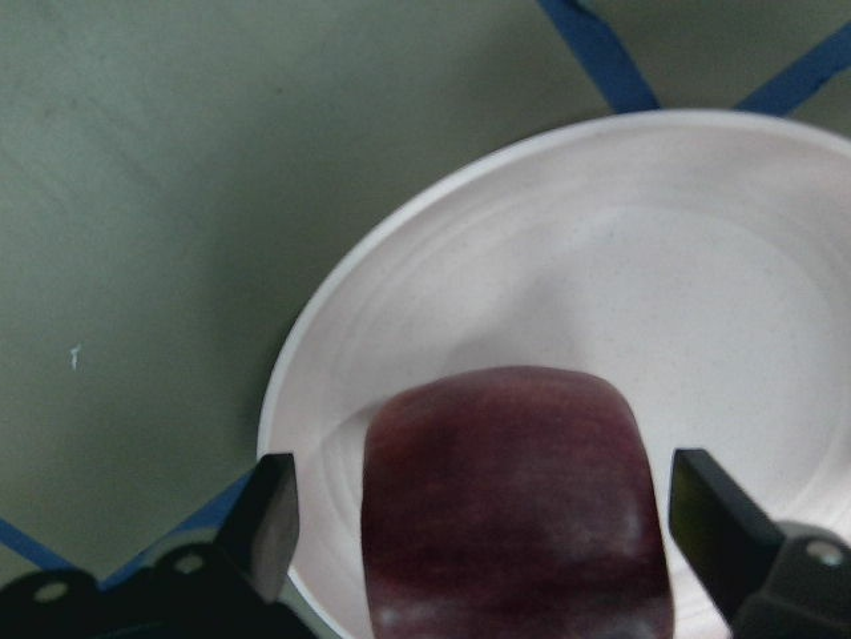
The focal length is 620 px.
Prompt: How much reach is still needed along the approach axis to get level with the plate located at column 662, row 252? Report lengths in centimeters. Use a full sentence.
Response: The plate lies ahead of the gripper tips, along the gripper axis, by 1.6 cm.

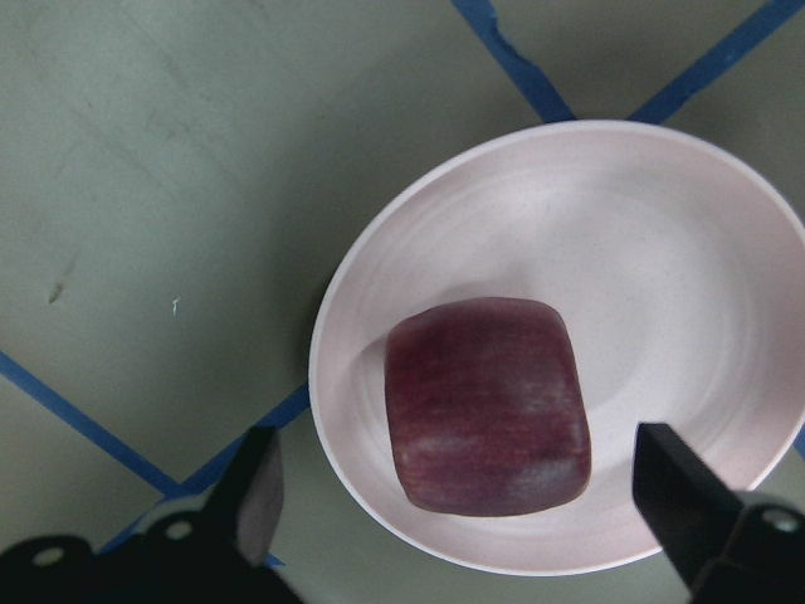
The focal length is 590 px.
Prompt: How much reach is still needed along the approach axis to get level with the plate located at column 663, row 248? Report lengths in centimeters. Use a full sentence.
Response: The plate lies ahead of the gripper tips, along the gripper axis, by 8.1 cm.

